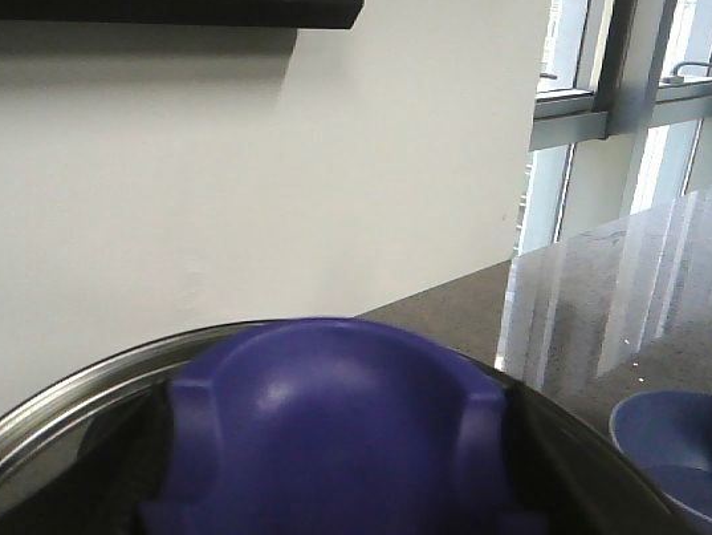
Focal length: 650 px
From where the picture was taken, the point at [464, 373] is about 10.7 centimetres away.
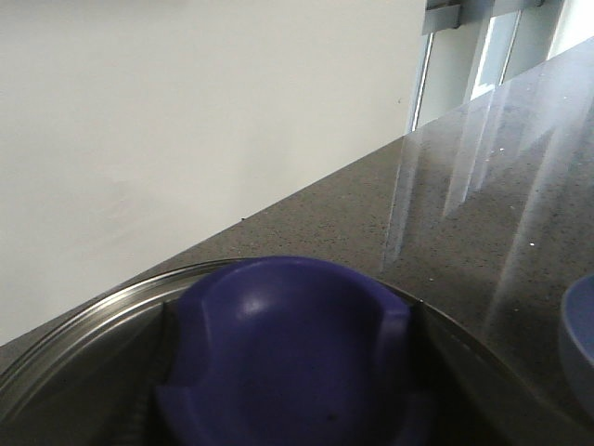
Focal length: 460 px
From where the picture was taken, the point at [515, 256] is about 48.4 centimetres away.
